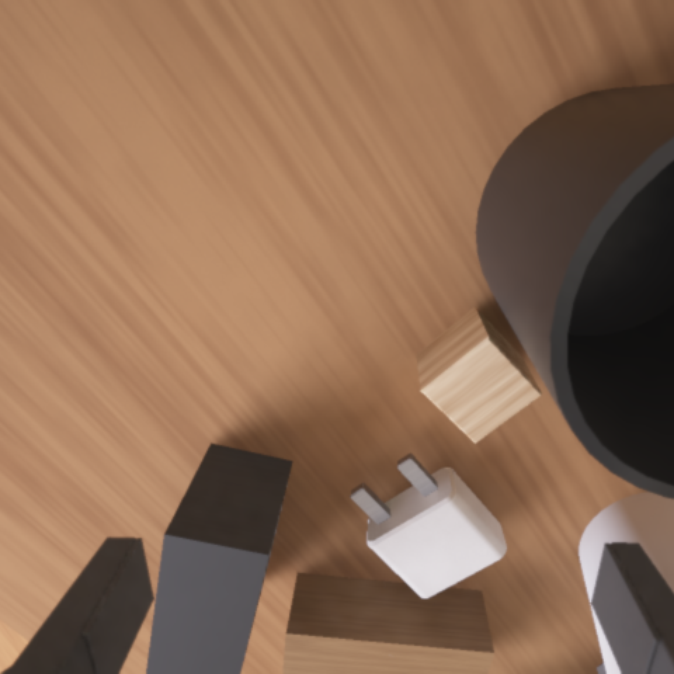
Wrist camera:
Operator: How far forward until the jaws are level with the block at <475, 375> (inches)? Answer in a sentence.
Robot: The gripper's remaining advance to be level with the block at <475, 375> is 2.5 in.
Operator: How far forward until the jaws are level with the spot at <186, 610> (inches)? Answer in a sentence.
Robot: The gripper's remaining advance to be level with the spot at <186, 610> is 1.8 in.
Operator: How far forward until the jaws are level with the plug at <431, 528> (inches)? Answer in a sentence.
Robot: The gripper's remaining advance to be level with the plug at <431, 528> is 2.8 in.
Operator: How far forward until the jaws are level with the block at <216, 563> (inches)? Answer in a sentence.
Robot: The gripper's remaining advance to be level with the block at <216, 563> is 1.8 in.
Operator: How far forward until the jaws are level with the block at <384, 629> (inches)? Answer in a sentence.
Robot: The gripper's remaining advance to be level with the block at <384, 629> is 2.7 in.
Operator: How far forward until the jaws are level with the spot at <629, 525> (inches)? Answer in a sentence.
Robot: The gripper's remaining advance to be level with the spot at <629, 525> is 3.0 in.
